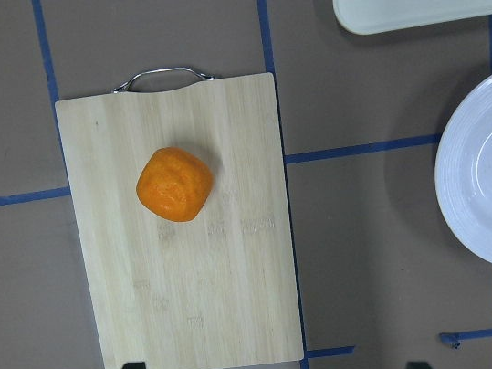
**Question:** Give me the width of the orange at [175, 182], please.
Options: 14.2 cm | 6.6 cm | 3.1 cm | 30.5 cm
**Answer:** 6.6 cm

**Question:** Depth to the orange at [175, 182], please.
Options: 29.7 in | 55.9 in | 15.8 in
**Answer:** 15.8 in

